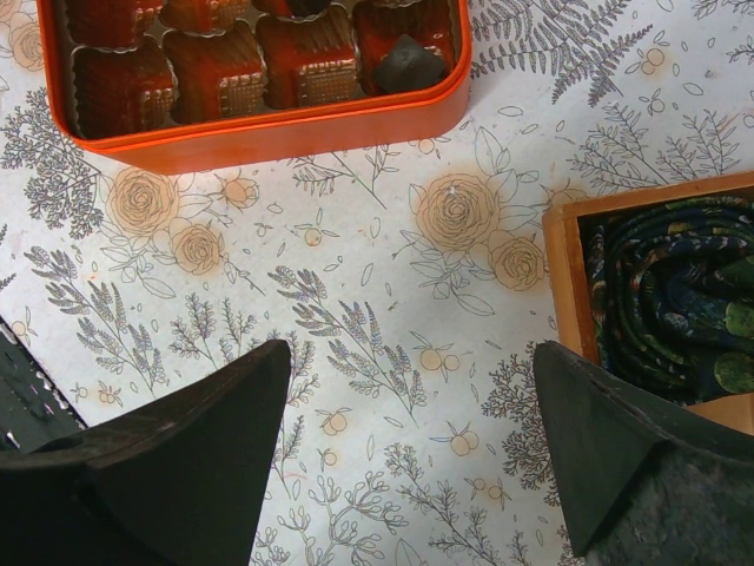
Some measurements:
Q1. Getting the tin at (263, 130) to the dark green patterned roll at (698, 295) means moving it which way on screen, right or left?
A1. Right

Q2. Regarding the picture, is the dark green patterned roll at (698, 295) down or up from the tin at (263, 130)?
A2. Down

Q3. Would 10 inches of travel straight ahead put the fingertips further forward than the tin at (263, 130)? (yes/no)
A3. Yes

